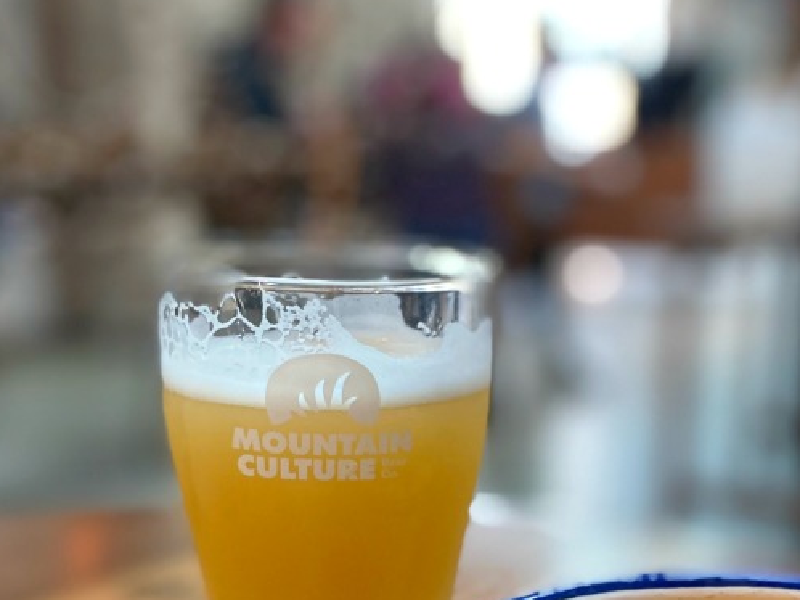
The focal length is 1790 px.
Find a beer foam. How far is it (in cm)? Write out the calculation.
Pixel: (317, 328)
Edges: (159, 345), (490, 354)
Size in pixels = √((490 - 159)² + (354 - 345)²) = 331 px
Actual size ≈ 7.4 cm
Distance from the camera = focal length · actual size / size in pixels = 1790 · 7.4 / 331 = 40.0 cm
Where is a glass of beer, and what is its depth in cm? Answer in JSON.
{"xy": [328, 493], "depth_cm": 40.1}
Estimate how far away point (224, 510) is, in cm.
41.0
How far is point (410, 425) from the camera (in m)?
0.405
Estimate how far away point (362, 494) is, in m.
0.404
